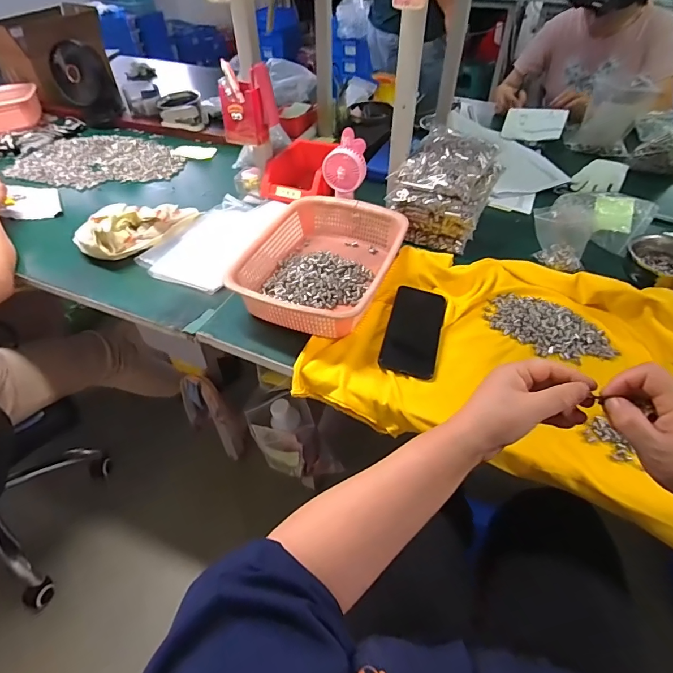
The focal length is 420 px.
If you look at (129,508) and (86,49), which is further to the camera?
(129,508)

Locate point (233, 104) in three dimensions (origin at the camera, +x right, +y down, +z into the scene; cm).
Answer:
(-19.4, -43.6, 78.1)

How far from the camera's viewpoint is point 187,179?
99.7cm

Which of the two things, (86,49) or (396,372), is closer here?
(396,372)

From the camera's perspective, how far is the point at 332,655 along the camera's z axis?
23.6 cm

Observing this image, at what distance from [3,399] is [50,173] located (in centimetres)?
55.0

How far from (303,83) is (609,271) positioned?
0.975 m

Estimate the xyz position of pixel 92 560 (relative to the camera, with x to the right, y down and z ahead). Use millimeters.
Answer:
(-669, 613, 1138)

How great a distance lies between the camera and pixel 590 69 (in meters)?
1.240

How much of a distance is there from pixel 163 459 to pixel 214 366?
0.518 metres

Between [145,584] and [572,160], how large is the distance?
1.633 metres

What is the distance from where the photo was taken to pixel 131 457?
1.288 m

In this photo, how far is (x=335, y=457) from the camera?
100.9 centimetres

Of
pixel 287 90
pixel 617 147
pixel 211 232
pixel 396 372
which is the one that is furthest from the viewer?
pixel 287 90

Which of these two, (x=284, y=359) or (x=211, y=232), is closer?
(x=284, y=359)

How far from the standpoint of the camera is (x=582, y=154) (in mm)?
1060

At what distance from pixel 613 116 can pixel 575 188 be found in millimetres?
223

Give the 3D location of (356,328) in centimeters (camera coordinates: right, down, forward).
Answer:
(2.9, -1.2, 61.2)

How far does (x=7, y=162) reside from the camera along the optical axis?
1067 mm

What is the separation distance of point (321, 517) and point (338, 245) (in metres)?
0.543

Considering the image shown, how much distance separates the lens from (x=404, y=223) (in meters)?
0.686

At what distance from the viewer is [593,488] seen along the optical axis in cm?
46.1

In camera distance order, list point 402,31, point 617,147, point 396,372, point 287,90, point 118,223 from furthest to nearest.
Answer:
point 287,90, point 617,147, point 118,223, point 402,31, point 396,372
